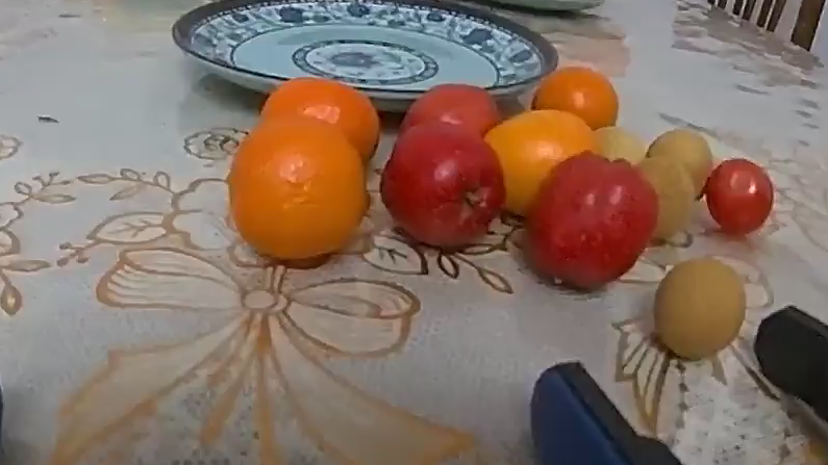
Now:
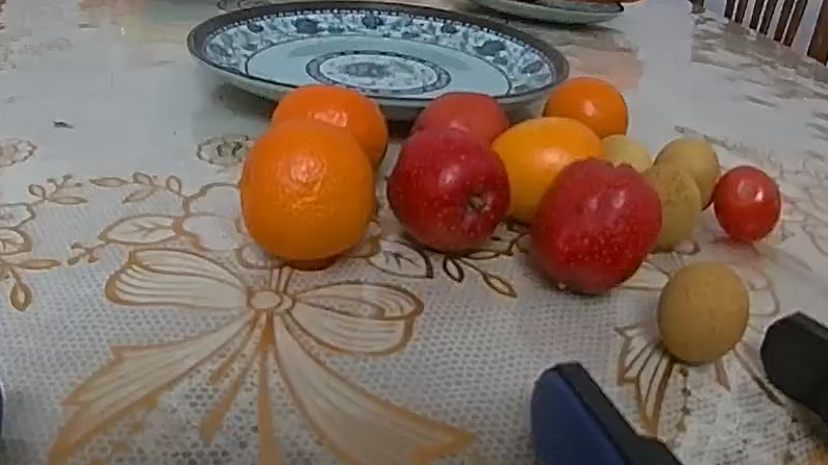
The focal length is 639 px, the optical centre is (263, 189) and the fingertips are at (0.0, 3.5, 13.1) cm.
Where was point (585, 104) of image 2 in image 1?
[575, 95]
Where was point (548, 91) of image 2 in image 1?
[538, 81]
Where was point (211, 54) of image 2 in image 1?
[196, 45]
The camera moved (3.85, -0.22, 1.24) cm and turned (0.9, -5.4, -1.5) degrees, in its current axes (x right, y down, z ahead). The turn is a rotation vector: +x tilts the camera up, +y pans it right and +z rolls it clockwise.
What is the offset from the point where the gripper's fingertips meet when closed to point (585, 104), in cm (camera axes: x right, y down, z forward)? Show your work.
Same point in image 1: (575, 95)
Lens distortion: too large to triangulate
Depth ≈ 20.2 cm
Right of the camera ≈ 11.3 cm
Down from the camera ≈ -3.0 cm
From the fingertips = (right, down, depth) - fingertips = (11.3, -3.0, 20.2) - (0.0, 3.5, 13.1) = (11.3, -6.5, 7.1) cm
If I closed now, would that point be between the fingertips? no
